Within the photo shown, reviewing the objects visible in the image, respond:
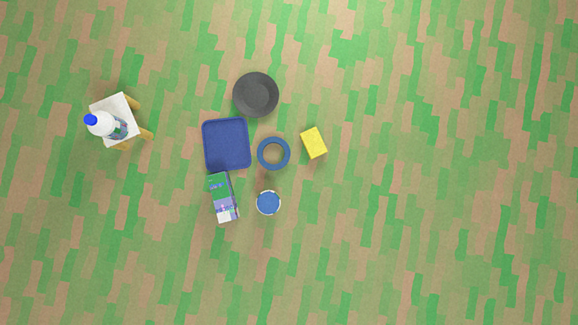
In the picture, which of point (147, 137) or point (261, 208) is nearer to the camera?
point (261, 208)

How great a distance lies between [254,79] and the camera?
1187 millimetres

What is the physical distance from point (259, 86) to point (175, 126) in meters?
0.32

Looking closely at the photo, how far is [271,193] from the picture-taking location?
41.14 inches

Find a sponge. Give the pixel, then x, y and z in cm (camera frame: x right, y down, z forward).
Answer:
[313,142], at (8.2, -6.6, 114.9)

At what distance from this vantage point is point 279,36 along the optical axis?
121.1cm

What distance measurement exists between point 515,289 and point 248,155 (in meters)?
1.03

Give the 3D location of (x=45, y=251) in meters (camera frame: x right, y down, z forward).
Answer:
(-0.809, 0.295, 1.131)

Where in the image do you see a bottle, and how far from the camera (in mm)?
(107,126), 920 mm

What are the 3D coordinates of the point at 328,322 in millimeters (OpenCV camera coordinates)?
(134, 541, 1150)

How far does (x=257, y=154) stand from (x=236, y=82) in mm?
258

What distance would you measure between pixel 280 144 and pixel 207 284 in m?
0.53

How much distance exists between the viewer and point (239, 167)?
1163 millimetres

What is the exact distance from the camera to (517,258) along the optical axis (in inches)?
46.82

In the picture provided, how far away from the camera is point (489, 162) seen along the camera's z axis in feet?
3.97

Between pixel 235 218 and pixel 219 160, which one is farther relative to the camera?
pixel 219 160

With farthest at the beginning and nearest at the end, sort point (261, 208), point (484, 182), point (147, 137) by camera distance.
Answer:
point (484, 182)
point (147, 137)
point (261, 208)

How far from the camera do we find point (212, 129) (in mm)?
1177

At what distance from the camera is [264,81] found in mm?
1187

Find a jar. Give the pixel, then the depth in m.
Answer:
[268,202], 1.042 m
